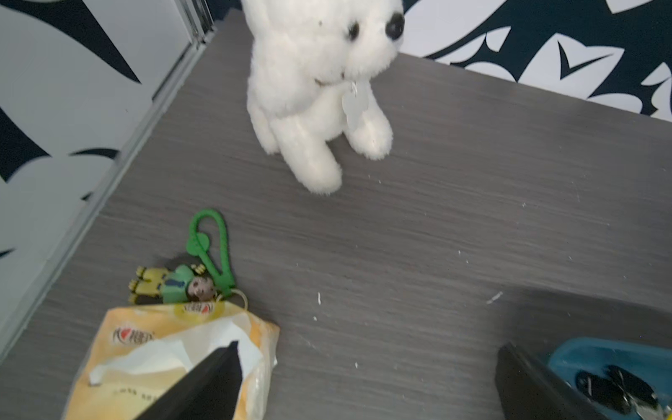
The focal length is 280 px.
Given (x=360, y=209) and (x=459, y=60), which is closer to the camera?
(x=360, y=209)

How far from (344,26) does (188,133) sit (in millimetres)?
258

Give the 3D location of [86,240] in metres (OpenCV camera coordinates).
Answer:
(-0.249, 0.029, 0.306)

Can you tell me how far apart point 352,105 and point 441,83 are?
23.5 centimetres

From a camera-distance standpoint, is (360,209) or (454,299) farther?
(360,209)

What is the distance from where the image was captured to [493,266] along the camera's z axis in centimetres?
30.3

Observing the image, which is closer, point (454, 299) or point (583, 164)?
point (454, 299)

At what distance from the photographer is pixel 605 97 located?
43.0cm

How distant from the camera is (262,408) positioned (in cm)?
22.8

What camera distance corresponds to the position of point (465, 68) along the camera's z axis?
45.0 cm

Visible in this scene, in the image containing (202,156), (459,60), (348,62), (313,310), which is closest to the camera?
(348,62)

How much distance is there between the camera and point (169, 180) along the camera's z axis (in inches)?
13.31

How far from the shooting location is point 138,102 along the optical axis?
41.6 centimetres

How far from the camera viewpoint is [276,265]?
0.297m

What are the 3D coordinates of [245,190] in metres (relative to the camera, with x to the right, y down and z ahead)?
(-0.102, -0.021, 0.333)

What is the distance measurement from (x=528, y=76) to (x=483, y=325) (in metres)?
0.389

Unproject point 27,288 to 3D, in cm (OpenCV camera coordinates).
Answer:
(-30.1, 7.2, 30.4)

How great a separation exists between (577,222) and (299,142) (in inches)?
13.90

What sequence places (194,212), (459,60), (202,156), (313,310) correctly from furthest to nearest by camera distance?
(459,60)
(202,156)
(194,212)
(313,310)

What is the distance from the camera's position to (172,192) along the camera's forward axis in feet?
1.084

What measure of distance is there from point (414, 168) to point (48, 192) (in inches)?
16.02

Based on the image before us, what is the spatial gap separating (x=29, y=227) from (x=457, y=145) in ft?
1.616

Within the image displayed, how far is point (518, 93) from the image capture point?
0.432 m
